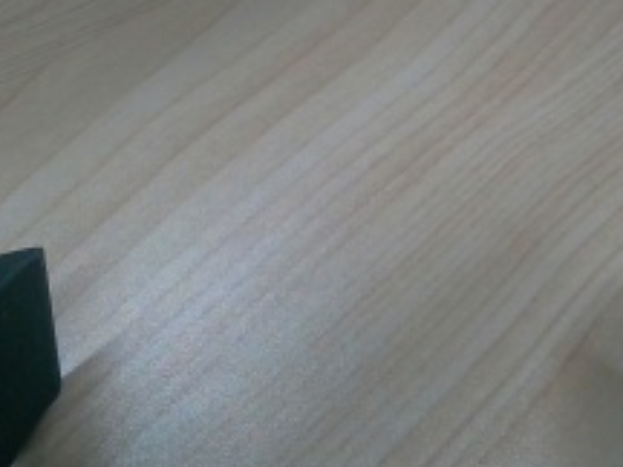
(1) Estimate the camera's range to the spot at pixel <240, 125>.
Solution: ~12.9 cm
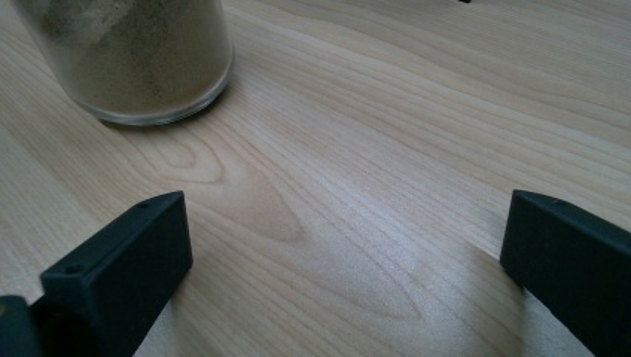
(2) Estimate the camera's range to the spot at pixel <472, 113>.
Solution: ~17.8 cm
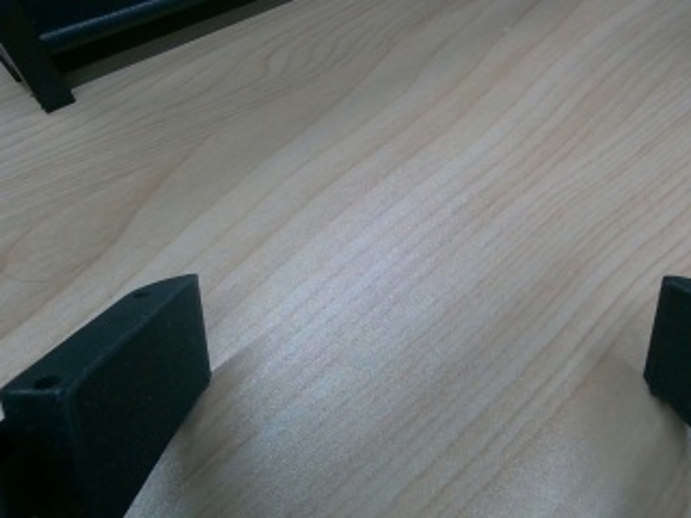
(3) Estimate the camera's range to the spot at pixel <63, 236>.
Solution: ~12.4 cm
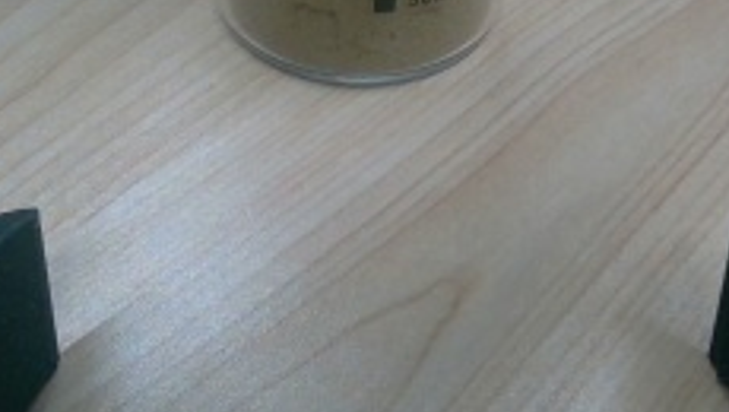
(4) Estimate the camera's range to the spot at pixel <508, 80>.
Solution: ~13.0 cm
